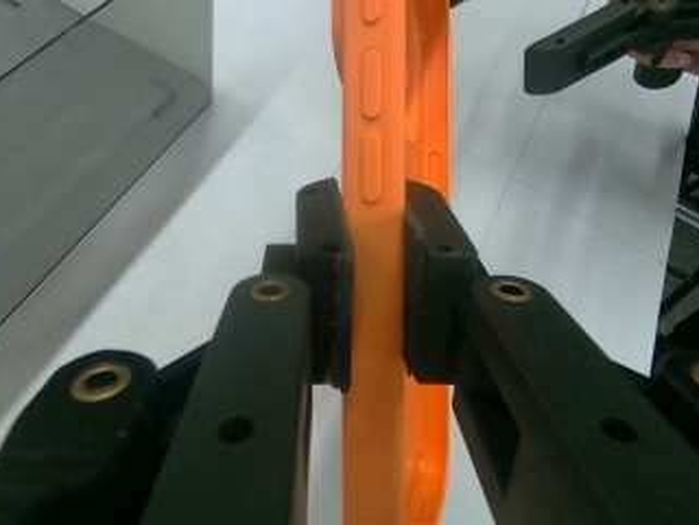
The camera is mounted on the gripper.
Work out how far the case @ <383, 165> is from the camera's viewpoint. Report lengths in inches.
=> It's 3.9 in away.
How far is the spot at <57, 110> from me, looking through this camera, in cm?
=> Its depth is about 15.8 cm.
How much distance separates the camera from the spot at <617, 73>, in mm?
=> The spot at <617, 73> sits about 377 mm away.
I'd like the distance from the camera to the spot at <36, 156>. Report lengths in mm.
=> Somewhere near 159 mm.
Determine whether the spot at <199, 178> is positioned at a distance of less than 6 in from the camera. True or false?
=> false
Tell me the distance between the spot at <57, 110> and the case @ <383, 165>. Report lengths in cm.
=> About 12.7 cm, straight-line.
